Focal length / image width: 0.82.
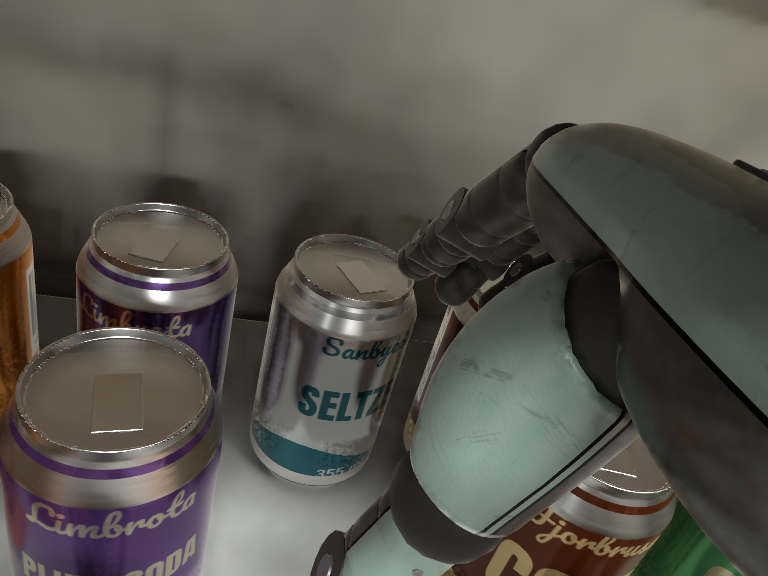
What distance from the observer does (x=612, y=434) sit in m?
0.089

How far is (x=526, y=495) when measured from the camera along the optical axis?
0.097 metres

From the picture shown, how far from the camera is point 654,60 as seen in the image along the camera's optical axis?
0.382m

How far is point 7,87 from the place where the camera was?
1.143ft

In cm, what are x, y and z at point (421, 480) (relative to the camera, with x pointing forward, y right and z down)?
(10.7, 0.6, 3.2)

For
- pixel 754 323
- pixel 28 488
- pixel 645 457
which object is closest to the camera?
pixel 754 323

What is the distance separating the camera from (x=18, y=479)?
0.576 ft

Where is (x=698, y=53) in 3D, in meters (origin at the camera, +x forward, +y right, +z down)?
(0.382, 0.190, -0.141)

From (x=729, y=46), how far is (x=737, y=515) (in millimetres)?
401

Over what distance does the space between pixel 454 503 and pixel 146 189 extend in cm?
34.3

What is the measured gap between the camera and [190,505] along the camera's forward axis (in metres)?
0.198

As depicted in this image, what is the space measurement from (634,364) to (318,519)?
0.267 m

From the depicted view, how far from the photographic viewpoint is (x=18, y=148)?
0.368 meters

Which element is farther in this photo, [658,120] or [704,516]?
[658,120]

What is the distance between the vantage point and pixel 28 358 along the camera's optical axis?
287 mm

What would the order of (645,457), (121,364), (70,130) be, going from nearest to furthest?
(121,364)
(645,457)
(70,130)

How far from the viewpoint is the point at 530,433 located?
0.296ft

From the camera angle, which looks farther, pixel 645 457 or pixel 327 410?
pixel 327 410

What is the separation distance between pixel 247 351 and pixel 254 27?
19.2 cm

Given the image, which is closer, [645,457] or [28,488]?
[28,488]

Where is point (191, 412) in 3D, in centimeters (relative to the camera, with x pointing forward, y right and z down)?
(19.4, -5.9, 3.8)

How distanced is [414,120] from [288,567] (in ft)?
0.842

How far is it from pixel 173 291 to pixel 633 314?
207mm
